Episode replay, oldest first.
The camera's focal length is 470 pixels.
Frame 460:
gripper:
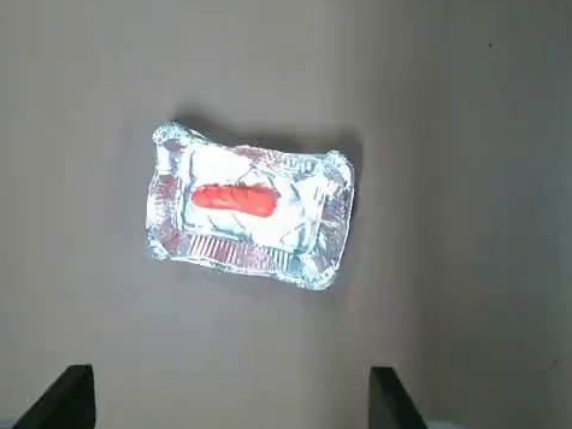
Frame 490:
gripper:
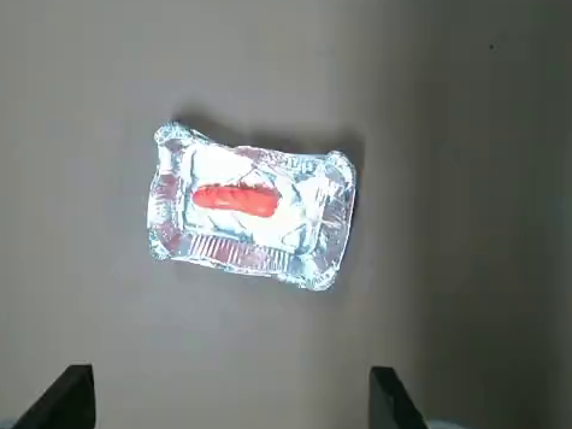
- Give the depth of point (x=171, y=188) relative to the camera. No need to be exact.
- 0.52m
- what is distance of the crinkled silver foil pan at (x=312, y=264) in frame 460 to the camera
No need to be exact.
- 0.53m
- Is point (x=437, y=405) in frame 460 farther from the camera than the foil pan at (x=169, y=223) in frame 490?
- yep
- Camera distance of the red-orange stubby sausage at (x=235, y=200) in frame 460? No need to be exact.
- 0.53m
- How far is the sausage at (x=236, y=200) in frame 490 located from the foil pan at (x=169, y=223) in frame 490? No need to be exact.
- 0.08m
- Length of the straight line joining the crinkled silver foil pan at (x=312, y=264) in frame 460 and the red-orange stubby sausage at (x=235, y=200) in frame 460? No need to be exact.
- 0.11m
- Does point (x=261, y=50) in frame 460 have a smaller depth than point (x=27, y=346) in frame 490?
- yep
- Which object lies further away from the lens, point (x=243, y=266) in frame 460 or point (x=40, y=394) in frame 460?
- point (x=40, y=394) in frame 460
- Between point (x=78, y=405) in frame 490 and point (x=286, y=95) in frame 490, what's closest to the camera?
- point (x=78, y=405) in frame 490
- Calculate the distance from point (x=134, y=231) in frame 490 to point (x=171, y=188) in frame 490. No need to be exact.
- 0.09m
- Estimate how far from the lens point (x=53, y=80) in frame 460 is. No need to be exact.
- 0.52m
